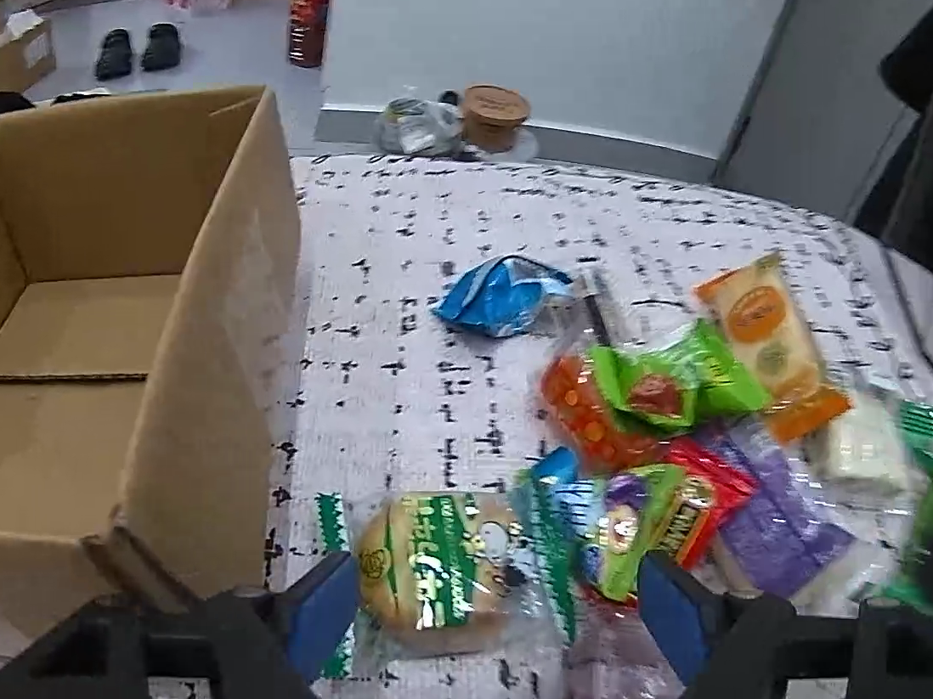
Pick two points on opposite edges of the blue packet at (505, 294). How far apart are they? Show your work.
Real size ≈ 4.5 cm
Edge pixels: (461, 327), (546, 265)
Size in the image = √((546 - 461)² + (327 - 265)²) = 105 px
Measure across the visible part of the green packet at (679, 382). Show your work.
Real size ≈ 3.1 cm
Edge pixels: (669, 341), (691, 425)
Size in the image = √((691 - 669)² + (425 - 341)²) = 87 px
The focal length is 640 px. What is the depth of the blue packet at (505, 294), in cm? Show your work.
Depth = focal length × real size / size in the image = 640 × 4.5 / 105 = 27.4 cm
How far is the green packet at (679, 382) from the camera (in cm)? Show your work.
Depth = focal length × real size / size in the image = 640 × 3.1 / 87 = 22.8 cm
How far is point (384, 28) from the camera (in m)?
1.078
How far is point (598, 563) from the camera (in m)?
0.199
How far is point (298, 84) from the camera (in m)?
1.374
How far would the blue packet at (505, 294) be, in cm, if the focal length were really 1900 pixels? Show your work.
Depth = focal length × real size / size in the image = 1900 × 4.5 / 105 = 81.4 cm
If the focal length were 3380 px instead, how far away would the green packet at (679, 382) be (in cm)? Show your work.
Depth = focal length × real size / size in the image = 3380 × 3.1 / 87 = 120.4 cm
